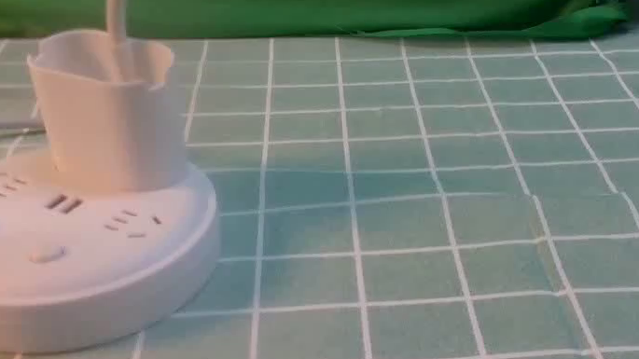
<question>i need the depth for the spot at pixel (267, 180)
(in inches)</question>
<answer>18.6</answer>
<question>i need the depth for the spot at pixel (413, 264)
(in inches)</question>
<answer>15.9</answer>
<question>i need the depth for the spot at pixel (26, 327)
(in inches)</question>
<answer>13.9</answer>
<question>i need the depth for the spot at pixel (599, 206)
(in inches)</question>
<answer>17.3</answer>
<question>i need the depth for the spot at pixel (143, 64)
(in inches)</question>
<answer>15.9</answer>
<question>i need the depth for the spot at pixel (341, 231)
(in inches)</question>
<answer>16.8</answer>
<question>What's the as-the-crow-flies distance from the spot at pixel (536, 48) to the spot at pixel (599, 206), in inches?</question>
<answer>8.3</answer>
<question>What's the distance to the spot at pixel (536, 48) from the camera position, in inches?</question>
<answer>24.3</answer>
